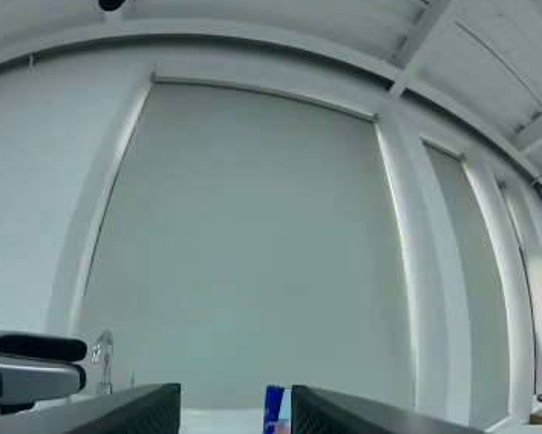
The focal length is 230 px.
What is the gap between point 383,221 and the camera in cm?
123.8

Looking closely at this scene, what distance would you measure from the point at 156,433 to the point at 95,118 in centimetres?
127.7

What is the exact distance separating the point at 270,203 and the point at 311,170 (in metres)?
0.333

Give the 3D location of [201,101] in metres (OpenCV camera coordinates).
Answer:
(-0.397, -0.711, 1.361)

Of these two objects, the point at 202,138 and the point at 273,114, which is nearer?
the point at 202,138

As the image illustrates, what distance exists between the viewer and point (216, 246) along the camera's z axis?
36.22 inches

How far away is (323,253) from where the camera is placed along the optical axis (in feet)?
3.389

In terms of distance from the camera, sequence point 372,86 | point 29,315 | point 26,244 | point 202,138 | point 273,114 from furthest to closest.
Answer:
point 372,86
point 273,114
point 202,138
point 26,244
point 29,315

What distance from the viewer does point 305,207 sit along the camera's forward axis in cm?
113.2

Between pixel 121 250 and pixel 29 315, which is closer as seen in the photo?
pixel 29 315

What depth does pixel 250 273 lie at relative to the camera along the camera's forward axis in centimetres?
89.6

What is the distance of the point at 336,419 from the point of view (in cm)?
5.8

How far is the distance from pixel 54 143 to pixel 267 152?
1031 millimetres

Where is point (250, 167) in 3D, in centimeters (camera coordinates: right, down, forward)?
(-9.9, -24.4, 117.2)

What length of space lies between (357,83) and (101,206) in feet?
5.673

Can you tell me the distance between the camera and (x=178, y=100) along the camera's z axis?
1330 mm

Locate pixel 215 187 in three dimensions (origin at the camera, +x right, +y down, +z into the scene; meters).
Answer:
(-0.252, -0.139, 1.062)

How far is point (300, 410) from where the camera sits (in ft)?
0.244

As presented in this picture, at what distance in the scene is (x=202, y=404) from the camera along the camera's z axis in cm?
59.8

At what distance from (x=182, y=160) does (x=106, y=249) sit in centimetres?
55.4

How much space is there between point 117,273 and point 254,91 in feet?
4.518

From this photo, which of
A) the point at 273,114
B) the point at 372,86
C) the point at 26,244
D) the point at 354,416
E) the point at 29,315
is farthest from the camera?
the point at 372,86

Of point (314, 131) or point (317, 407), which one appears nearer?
point (317, 407)
